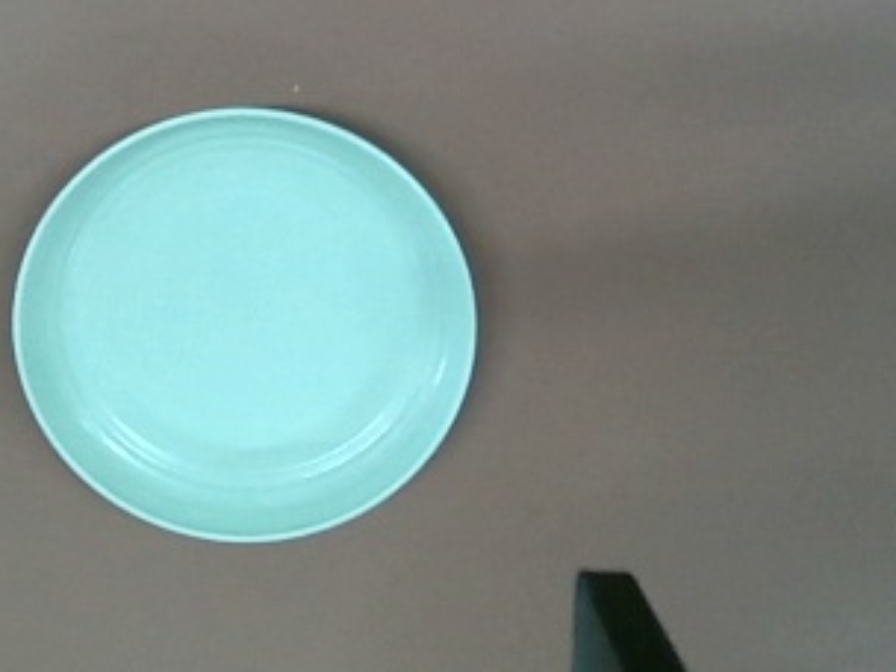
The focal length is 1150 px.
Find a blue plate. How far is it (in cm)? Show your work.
Pixel: (243, 322)
Edges: (16, 325), (476, 325)
Span in the image = 476 - 16 = 460 px
Physical span: about 19.6 cm
Depth = focal length * physical span / span in the image = 1150 * 19.6 / 460 = 49.0 cm
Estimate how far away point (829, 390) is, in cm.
51.8
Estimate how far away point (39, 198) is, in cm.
49.7
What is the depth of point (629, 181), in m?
0.49
